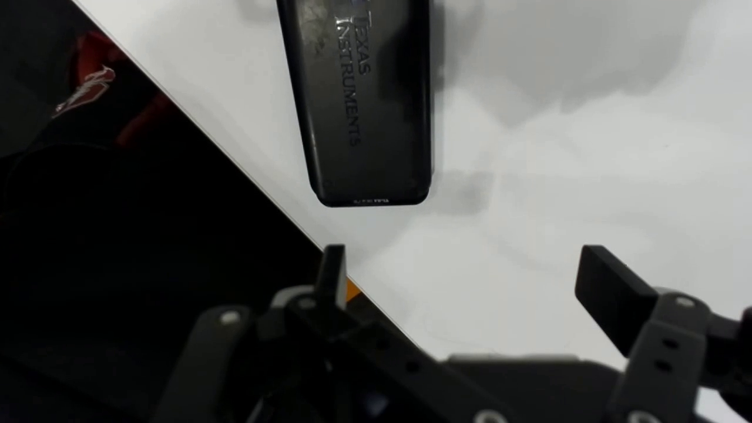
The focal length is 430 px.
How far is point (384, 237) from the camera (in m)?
0.35
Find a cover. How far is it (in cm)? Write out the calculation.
Position in the image: (376, 123)
Endpoints: (295, 103), (431, 102)
Apparent size = sqrt((431 - 295)^2 + (103 - 102)^2) = 136 px
True size: about 8.4 cm
Distance from the camera = focal length * true size / apparent size = 430 * 8.4 / 136 = 26.6 cm
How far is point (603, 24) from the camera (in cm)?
25.2
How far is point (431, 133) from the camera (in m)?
0.29
